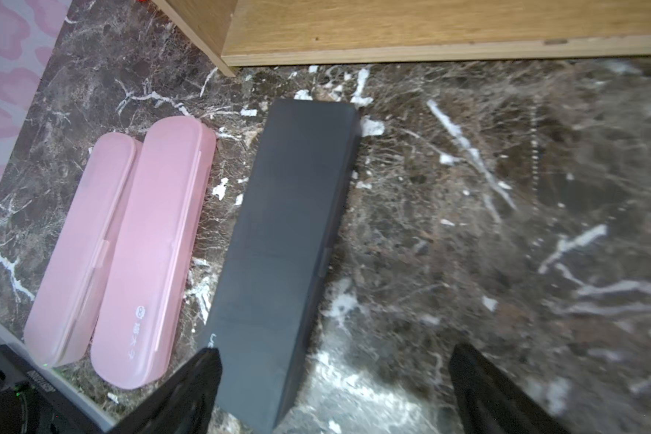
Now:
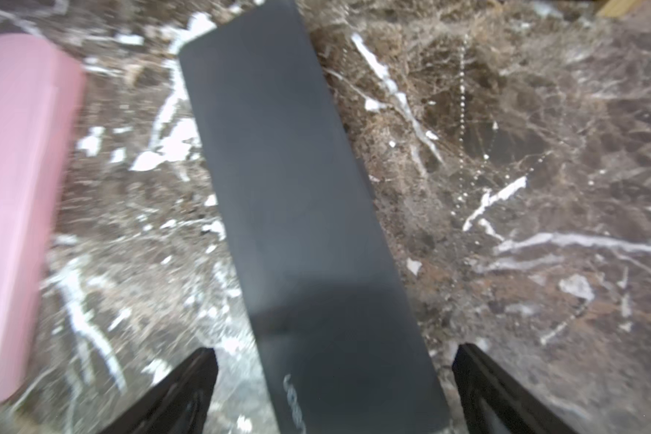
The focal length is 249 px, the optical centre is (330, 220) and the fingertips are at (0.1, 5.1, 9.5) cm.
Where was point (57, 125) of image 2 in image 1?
[199, 178]
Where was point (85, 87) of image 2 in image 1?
[217, 149]
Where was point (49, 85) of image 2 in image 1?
[197, 151]
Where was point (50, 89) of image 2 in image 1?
[197, 154]
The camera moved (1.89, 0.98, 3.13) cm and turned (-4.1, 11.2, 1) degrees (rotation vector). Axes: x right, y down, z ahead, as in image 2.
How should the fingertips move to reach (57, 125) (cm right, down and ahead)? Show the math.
Match in image 1: (199, 178)
Lens distortion: small
With the camera's turn undone = (199, 178) rotated by (4.1, -11.2, -1) degrees = (125, 155)
Disparity in x = 125 − 57 = 68 px
Pixels from centre = 125 − 330 = -205 px
Depth = (focal length × move right − pixels from centre × move ahead) ÷ disparity = (249 × 1.89 − (-205) × 3.13) ÷ 68 = (470.61 − (-641.65)) ÷ 68 = 1112.26 ÷ 68 = 16.4 cm
Right of the camera ≈ -18.1 cm
Down from the camera ≈ -5.8 cm
Offset = (right, down, depth) − fingertips = (-18.1, -5.8, 16.4) − (0.1, 5.1, 9.5) = (-18.2, -10.9, 6.9) cm
Between the fingers? no
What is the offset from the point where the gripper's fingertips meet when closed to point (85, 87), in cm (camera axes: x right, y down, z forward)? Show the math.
Match in image 1: (217, 149)
Lens distortion: small
With the camera's turn undone = (217, 149) rotated by (4.1, -11.2, -1) degrees = (146, 122)
Disparity in x = 146 − 85 = 61 px
Pixels from centre = 146 − 330 = -184 px
Depth = (focal length × move right − pixels from centre × move ahead) ÷ disparity = (249 × 1.89 − (-184) × 3.13) ÷ 61 = (470.61 − (-575.92)) ÷ 61 = 1046.53 ÷ 61 = 17.2 cm
Right of the camera ≈ -17.0 cm
Down from the camera ≈ -8.6 cm
Offset = (right, down, depth) − fingertips = (-17.0, -8.6, 17.2) − (0.1, 5.1, 9.5) = (-17.1, -13.7, 7.7) cm
Between the fingers? no
